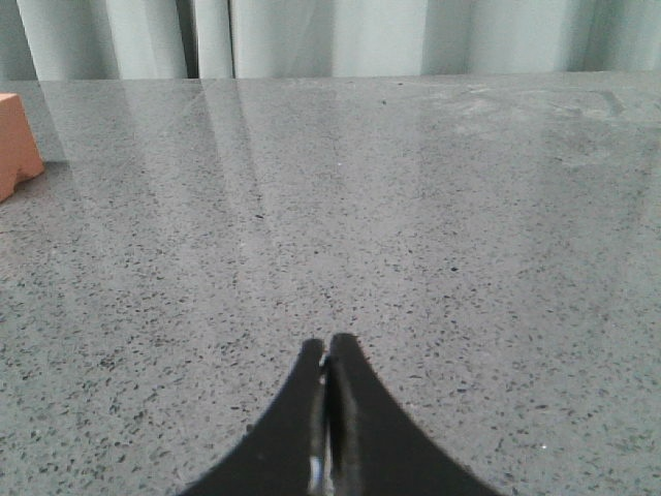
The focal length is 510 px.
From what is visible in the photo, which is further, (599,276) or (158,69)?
(158,69)

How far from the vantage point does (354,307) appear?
0.245 metres

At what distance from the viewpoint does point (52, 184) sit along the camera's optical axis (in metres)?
0.381

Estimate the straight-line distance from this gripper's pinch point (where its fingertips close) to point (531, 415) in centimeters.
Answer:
10.7

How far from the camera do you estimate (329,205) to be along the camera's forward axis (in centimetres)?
34.0

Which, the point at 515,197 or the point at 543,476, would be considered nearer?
the point at 543,476

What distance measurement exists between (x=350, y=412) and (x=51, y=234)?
11.57 inches

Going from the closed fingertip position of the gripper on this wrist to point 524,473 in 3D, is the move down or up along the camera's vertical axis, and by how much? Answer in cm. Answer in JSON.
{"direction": "down", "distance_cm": 4.6}

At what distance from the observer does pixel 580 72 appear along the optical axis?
24.23 inches

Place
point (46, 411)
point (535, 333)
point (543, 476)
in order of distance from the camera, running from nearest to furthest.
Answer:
point (543, 476)
point (46, 411)
point (535, 333)

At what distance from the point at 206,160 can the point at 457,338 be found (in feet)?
0.874

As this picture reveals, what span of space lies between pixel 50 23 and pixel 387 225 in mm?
550

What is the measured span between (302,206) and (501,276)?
13.7 cm

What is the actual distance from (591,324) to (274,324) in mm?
143

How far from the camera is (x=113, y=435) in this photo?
187 mm

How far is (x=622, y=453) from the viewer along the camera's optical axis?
0.174 meters

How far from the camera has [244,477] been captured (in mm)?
64

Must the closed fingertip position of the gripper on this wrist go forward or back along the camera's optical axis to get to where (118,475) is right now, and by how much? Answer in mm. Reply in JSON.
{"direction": "forward", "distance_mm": 56}

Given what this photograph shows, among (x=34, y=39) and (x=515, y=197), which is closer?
(x=515, y=197)

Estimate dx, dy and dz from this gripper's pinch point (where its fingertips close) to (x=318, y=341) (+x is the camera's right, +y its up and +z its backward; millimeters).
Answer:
(-7, -14, -105)

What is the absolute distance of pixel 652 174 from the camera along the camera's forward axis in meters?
0.364

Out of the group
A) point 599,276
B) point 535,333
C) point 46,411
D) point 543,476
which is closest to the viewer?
point 543,476

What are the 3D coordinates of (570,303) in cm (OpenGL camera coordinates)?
(11.6, -3.2, -24.3)

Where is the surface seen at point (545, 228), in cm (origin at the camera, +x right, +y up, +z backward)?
(13.0, 0.4, -30.4)

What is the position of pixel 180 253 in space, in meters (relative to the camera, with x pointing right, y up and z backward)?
(-0.084, -0.010, -0.293)

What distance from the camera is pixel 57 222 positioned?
0.329 meters

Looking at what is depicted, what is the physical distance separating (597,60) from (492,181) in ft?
1.301
